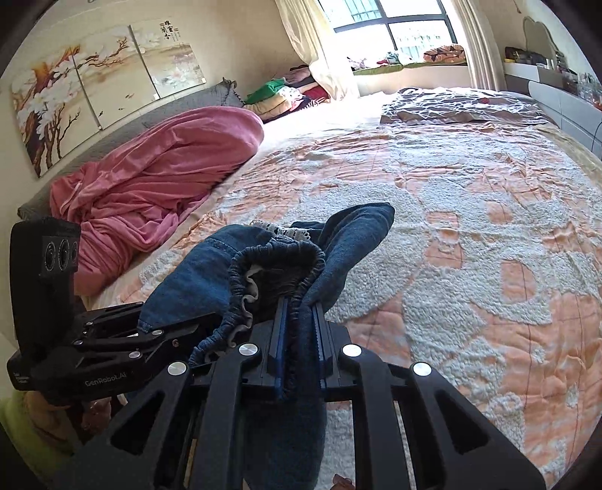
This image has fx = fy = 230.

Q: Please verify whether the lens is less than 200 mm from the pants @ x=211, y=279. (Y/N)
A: Y
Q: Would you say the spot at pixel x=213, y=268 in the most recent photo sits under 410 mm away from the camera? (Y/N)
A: Y
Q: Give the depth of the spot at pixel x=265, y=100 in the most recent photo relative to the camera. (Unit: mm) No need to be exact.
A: around 1853 mm
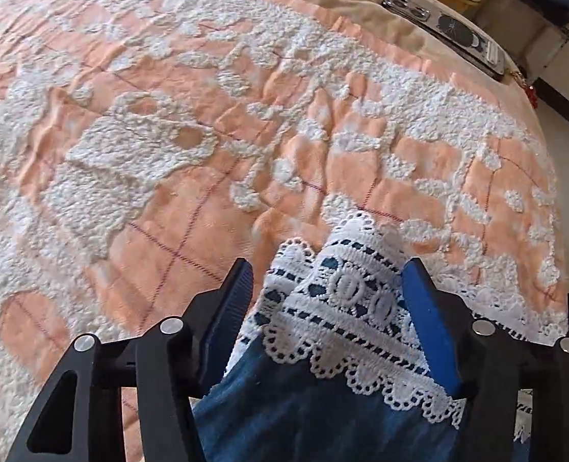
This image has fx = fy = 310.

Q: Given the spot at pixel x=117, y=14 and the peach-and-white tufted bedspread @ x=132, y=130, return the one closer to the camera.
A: the peach-and-white tufted bedspread @ x=132, y=130
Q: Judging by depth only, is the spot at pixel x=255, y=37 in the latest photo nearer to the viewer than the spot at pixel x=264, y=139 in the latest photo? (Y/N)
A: N
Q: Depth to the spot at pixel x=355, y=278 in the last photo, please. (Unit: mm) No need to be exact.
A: around 111 mm
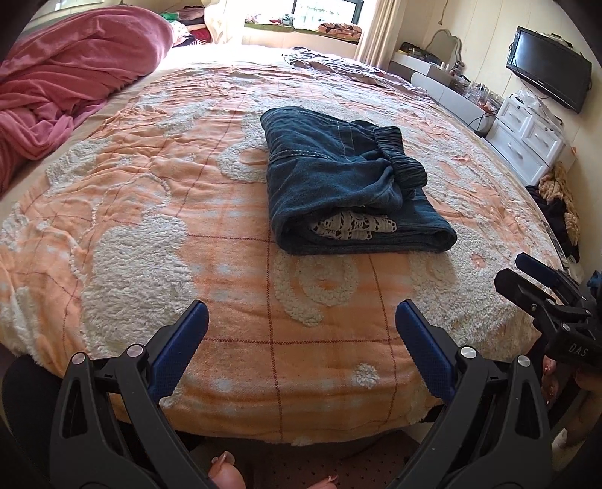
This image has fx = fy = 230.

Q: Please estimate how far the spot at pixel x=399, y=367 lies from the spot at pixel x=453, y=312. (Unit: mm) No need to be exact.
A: around 73 mm
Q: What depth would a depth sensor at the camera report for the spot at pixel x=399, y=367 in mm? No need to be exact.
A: around 132 mm
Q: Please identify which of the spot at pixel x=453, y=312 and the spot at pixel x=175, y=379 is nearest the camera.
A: the spot at pixel x=175, y=379
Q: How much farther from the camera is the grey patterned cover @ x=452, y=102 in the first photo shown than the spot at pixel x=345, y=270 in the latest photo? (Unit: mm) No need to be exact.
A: 504 mm
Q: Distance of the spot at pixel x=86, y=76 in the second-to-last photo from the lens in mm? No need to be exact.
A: around 167 mm
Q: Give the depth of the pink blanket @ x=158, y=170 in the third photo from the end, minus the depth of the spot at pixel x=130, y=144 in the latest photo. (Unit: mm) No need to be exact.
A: 416 mm
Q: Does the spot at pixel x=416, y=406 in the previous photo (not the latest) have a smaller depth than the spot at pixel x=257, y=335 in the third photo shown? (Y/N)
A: Y
